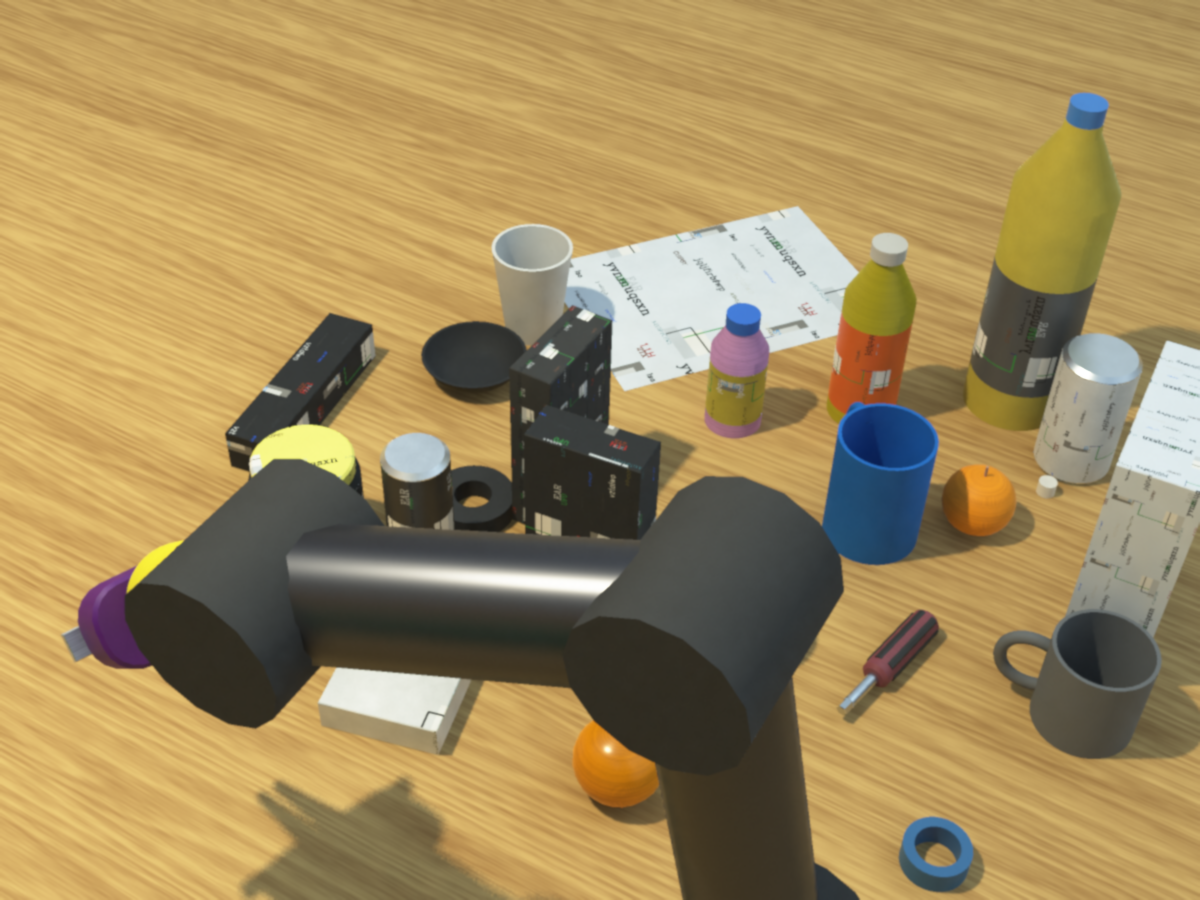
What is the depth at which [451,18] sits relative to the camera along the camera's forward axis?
1967 mm

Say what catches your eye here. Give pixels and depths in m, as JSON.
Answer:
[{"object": "mug", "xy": [874, 495], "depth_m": 1.233}]

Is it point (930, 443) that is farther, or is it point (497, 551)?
point (930, 443)

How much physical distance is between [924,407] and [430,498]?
0.504 m

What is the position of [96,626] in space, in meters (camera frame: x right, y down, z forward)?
(-0.280, 0.098, 0.865)

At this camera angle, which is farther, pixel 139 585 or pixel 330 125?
pixel 330 125

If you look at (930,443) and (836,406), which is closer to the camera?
(930,443)

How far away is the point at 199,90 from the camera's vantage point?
182.3cm

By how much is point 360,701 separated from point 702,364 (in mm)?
507

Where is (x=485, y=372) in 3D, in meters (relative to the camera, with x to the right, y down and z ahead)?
(-0.107, -0.072, 1.450)

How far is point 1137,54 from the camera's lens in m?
1.938

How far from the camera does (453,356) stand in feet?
4.802

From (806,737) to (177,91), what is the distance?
3.685ft

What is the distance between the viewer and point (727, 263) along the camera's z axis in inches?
62.68

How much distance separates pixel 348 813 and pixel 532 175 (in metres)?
0.831

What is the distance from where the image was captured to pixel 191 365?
1454 mm

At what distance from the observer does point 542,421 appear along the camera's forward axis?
1.140 metres

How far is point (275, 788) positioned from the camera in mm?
1111
